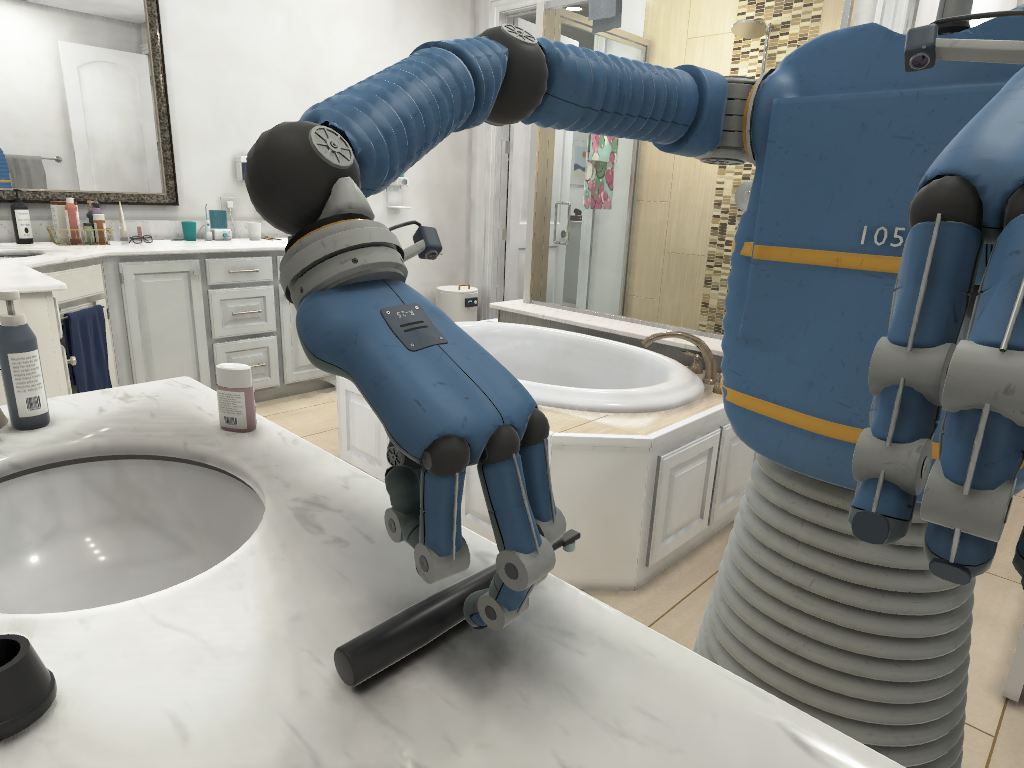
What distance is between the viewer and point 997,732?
156.8 cm

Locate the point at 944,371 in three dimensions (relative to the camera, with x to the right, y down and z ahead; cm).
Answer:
(18.0, -0.5, 26.8)

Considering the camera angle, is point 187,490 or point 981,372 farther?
point 187,490

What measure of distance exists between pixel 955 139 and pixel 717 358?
8.214 feet

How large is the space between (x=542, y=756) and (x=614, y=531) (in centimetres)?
167.5

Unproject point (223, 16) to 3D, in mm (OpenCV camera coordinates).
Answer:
(-1594, -2030, 3571)

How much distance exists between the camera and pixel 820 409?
89.2 cm

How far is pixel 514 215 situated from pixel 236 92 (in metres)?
2.150

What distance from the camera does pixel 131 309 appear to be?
3.049 metres

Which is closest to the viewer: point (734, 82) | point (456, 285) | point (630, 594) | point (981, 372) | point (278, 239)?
point (981, 372)

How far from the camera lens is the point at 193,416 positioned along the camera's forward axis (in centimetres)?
90.9

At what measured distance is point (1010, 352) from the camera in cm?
23.0

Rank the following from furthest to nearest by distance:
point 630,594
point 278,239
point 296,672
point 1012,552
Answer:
point 278,239
point 1012,552
point 630,594
point 296,672

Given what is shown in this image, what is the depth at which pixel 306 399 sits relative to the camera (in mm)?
3801

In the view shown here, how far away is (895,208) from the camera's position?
0.820 metres

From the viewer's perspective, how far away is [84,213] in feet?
10.857

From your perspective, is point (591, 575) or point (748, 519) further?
point (591, 575)

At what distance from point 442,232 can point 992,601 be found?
13.321 ft

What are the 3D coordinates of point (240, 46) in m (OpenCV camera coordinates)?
(-1.540, -1.915, 3.669)

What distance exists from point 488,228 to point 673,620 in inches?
146.20

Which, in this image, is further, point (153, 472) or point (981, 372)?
point (153, 472)

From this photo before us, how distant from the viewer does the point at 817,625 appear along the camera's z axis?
947 mm

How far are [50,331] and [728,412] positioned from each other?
2060 millimetres
